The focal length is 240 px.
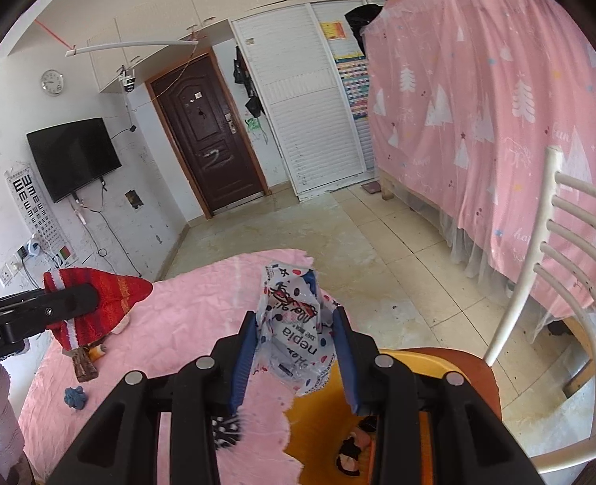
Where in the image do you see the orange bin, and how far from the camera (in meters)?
(431, 366), 0.230 meters

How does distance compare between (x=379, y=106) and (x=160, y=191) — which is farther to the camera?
(x=160, y=191)

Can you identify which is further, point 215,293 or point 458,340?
point 458,340

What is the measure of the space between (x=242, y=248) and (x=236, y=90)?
71.76 inches

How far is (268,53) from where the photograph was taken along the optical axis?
1701 mm

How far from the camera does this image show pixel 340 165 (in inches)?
92.67

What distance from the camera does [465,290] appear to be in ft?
3.196

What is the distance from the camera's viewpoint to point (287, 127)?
82.52 inches

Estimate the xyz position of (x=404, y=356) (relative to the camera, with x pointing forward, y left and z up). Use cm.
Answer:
(25.2, -13.1, -13.6)

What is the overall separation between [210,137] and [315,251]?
1.985m

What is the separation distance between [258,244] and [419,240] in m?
1.260

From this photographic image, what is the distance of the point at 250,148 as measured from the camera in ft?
8.777

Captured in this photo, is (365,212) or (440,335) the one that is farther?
(365,212)

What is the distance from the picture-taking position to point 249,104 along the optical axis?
1.985 metres

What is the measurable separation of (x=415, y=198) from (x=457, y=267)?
53.6 cm

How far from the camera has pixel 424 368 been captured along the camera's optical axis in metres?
0.236

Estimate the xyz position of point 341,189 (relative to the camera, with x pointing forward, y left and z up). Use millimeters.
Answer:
(2413, -443, 543)

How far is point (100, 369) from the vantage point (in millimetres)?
217

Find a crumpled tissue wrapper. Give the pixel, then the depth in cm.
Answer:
(293, 335), 10.5 cm
